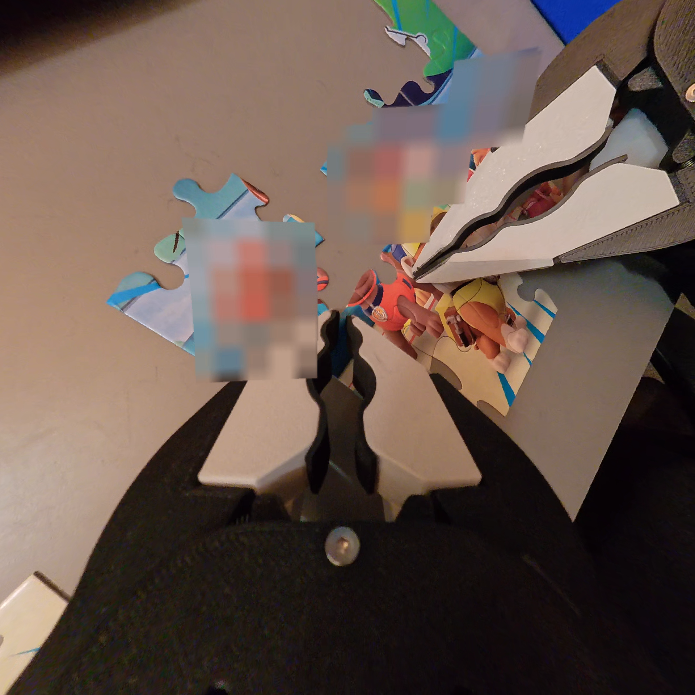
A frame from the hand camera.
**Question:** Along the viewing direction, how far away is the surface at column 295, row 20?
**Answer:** 7.0 inches or so.

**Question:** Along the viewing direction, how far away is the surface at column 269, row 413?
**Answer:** 3.2 inches or so.

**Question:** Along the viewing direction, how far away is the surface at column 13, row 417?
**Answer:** 4.4 inches or so.

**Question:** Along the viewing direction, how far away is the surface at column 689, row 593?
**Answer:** 5.7 inches or so.

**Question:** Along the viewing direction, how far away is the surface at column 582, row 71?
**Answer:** 4.4 inches or so.

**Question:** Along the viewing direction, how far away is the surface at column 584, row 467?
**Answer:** 7.3 inches or so.

